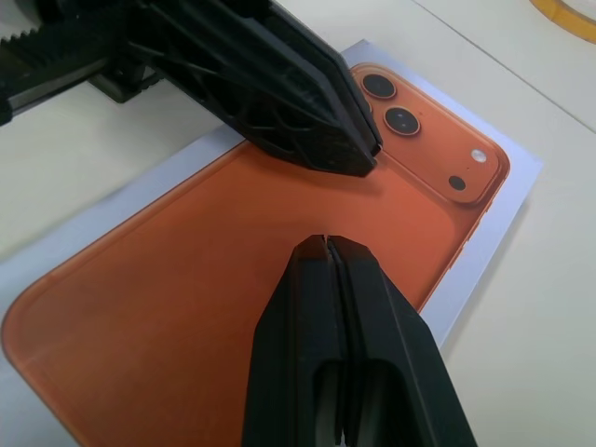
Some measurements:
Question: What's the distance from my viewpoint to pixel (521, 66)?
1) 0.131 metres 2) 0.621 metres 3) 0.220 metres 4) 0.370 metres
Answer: 3

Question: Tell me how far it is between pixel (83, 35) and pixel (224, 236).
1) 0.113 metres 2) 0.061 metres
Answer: 2

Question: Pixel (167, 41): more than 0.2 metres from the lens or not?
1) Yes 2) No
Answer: 2

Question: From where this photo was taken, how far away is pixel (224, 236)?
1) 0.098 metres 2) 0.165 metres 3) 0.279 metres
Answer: 1

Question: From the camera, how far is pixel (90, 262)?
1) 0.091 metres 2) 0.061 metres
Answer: 1

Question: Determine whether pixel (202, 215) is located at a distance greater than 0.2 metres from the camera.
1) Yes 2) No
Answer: 2

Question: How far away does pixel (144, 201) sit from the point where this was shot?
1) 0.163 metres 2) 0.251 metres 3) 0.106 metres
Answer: 3

